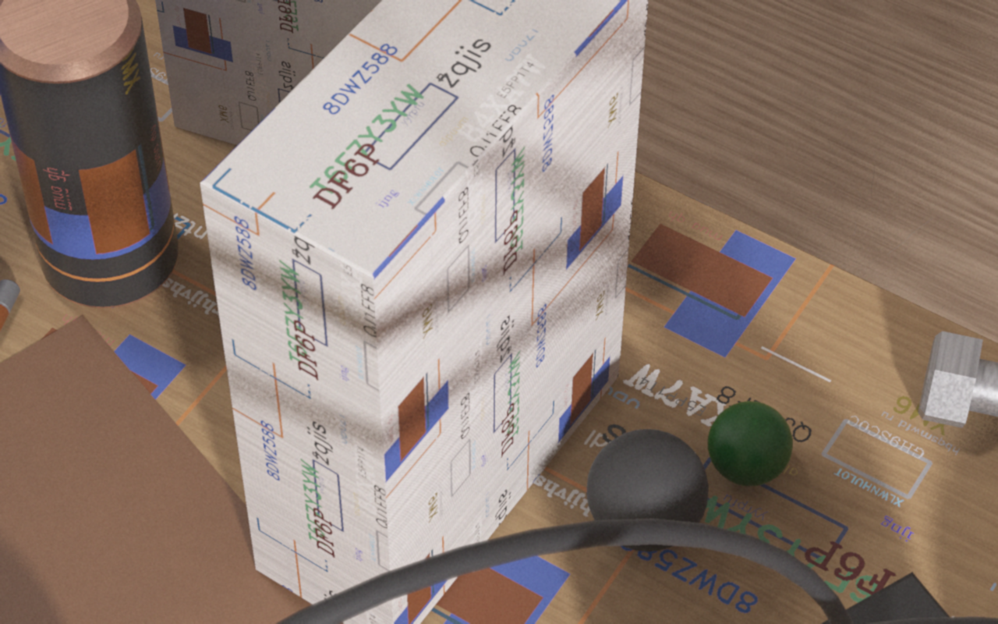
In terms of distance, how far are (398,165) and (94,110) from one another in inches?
7.23

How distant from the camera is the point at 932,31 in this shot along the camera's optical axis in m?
1.999

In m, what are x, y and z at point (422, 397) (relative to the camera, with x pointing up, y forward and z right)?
(-0.026, 0.724, -0.023)

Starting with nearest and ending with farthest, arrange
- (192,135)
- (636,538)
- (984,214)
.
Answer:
(636,538) < (192,135) < (984,214)

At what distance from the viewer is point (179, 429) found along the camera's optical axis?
873mm

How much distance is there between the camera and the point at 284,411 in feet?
2.419

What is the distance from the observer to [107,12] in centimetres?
81.6

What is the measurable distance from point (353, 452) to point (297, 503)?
0.058m

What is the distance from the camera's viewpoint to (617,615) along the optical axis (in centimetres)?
82.7

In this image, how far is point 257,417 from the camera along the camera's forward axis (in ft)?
2.465

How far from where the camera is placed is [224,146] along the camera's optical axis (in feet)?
3.140

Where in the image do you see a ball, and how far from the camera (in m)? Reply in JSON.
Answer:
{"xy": [647, 481], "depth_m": 0.812}

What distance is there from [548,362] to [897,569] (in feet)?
0.482

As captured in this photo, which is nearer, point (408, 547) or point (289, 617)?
point (289, 617)

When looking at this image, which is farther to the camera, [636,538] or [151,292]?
[151,292]

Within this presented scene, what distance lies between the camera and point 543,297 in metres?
0.776

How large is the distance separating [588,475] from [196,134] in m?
0.238

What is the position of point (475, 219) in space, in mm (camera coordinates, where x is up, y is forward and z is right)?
(27, 693, -7)
